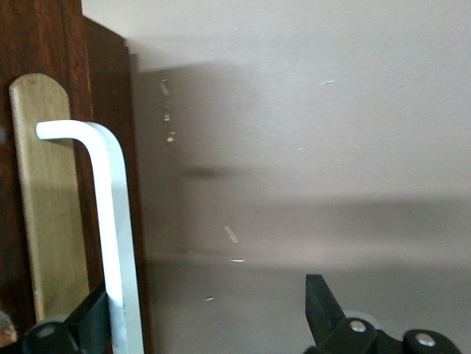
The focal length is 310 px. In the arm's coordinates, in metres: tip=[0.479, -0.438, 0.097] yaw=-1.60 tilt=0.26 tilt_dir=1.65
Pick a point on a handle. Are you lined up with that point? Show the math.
Handle: pixel (105, 150)
Going straight down, the gripper lands at: (253, 223)
Offset right in the image ≈ -0.030 m
Offset up in the image ≈ 0.074 m
Image right, in the arm's axes = (cos(yaw), sin(yaw)) = (cos(-1.60), sin(-1.60)) = (-0.029, -1.000)
Image up, in the arm's axes = (-sin(yaw), cos(yaw)) = (1.000, -0.029)
Move = offset right × image right + offset up × image up = -0.030 × (-0.029, -1.000) + 0.074 × (1.000, -0.029) = (0.075, 0.028) m
Target = tip + move = (0.479, -0.438) + (0.075, 0.028) = (0.554, -0.410) m
Length of the move = √(0.075² + 0.028²) = 0.080 m
Lined up (within 0.02 m)? 0.080 ≥ 0.02, so no
